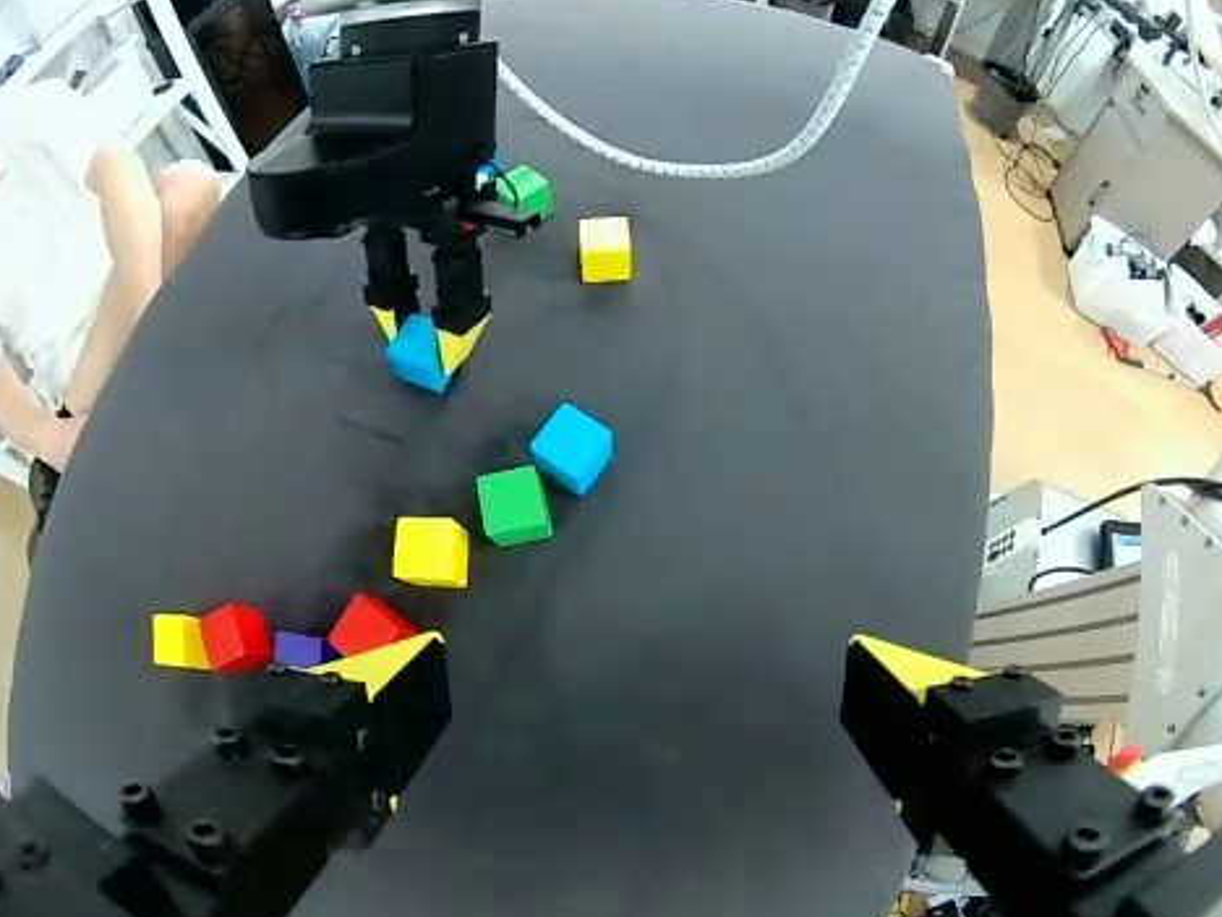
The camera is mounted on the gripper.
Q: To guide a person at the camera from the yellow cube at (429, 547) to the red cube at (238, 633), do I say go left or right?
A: Left.
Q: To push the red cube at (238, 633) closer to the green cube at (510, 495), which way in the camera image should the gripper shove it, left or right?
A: Right.
